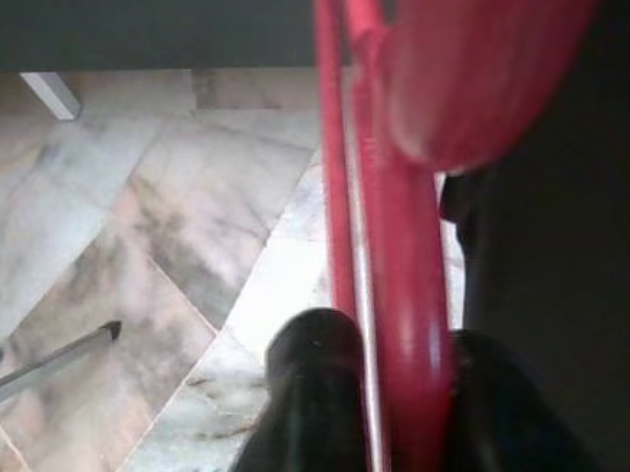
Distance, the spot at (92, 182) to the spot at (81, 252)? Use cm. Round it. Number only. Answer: 15
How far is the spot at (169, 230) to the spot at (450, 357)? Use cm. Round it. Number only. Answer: 98
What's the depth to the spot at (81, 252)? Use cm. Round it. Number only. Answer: 103
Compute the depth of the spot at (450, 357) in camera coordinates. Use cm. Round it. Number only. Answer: 7
